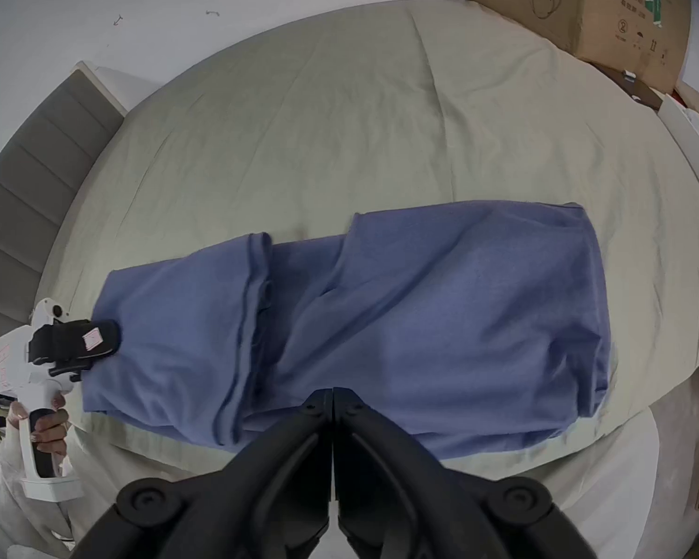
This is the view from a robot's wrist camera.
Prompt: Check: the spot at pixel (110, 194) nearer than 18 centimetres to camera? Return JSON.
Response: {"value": false}

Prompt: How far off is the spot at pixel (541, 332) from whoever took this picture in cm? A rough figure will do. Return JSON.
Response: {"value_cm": 14}

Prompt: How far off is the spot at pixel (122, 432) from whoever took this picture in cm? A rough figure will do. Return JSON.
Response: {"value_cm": 19}

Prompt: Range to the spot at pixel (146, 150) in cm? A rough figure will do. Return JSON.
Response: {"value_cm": 41}

